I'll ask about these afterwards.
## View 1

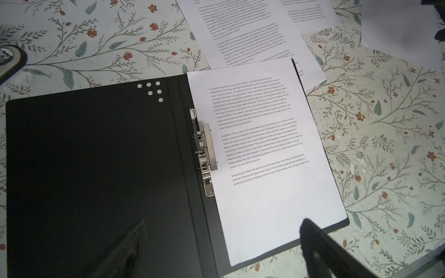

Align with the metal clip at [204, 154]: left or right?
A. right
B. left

B.

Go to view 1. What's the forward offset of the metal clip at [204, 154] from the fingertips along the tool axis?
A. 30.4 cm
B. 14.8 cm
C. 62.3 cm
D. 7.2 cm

B.

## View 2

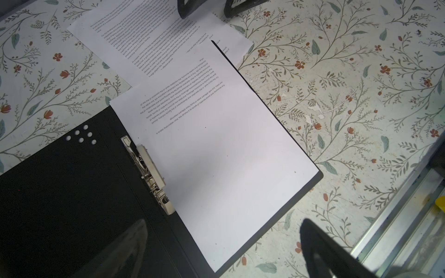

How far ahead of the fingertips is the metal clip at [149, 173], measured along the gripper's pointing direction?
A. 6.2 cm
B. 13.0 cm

B.

